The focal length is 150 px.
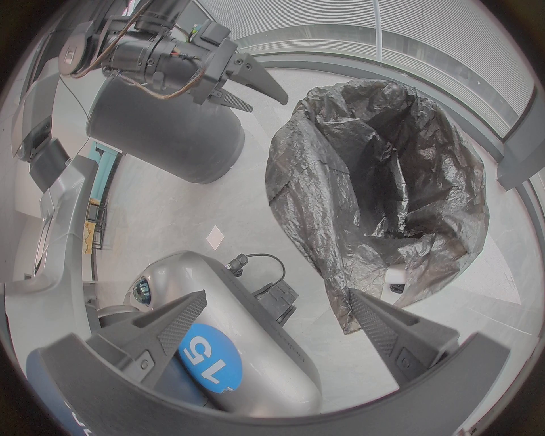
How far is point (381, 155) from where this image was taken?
22.5 centimetres

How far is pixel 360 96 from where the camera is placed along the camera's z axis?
161 mm

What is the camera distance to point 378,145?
0.685 ft

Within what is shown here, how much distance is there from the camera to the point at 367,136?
0.195 m
